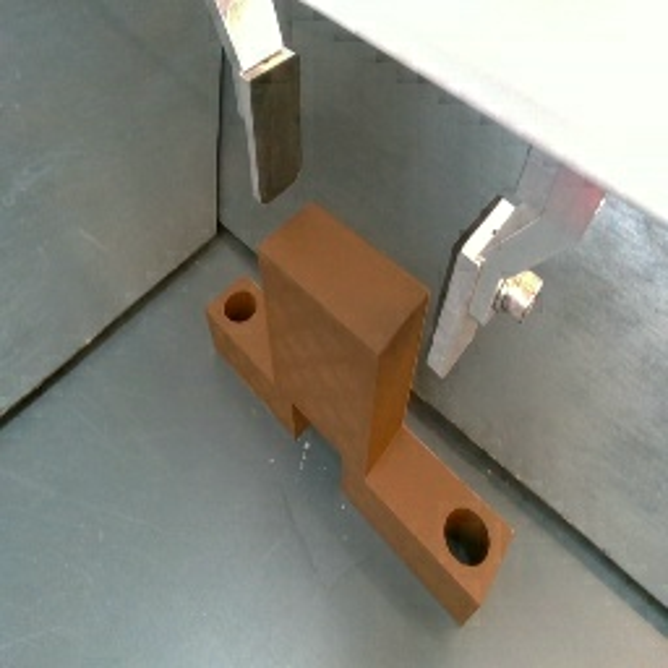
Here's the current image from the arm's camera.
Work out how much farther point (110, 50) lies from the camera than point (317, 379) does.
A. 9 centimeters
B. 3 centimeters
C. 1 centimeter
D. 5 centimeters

A. 9 centimeters

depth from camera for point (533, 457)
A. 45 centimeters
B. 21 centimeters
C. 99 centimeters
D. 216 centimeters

B. 21 centimeters

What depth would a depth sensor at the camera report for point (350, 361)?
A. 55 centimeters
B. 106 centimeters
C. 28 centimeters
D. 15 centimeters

D. 15 centimeters

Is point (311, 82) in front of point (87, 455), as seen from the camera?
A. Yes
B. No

B. No

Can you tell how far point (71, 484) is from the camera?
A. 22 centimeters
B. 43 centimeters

A. 22 centimeters

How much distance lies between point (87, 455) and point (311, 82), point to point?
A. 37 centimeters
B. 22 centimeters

B. 22 centimeters

